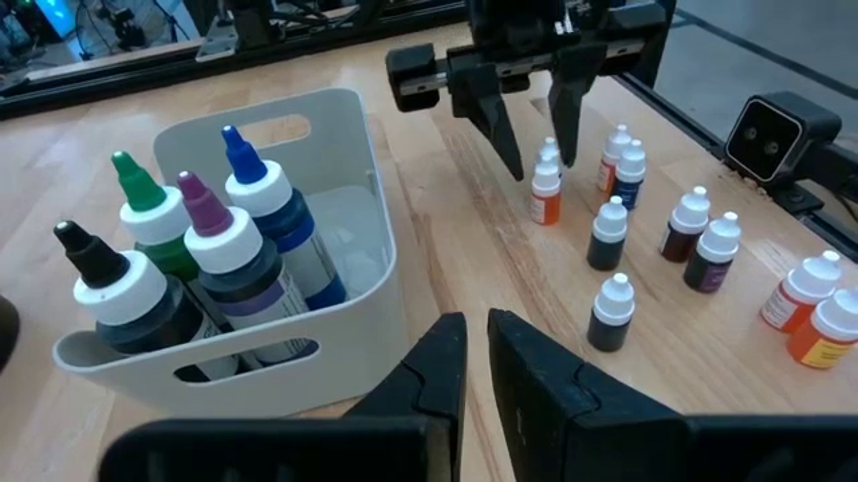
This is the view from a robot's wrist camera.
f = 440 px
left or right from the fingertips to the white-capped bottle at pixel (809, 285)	Right
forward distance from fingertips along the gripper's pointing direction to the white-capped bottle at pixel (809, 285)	3.3 inches
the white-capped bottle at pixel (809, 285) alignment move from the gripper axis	Right by 6.4 inches; down by 1.1 inches
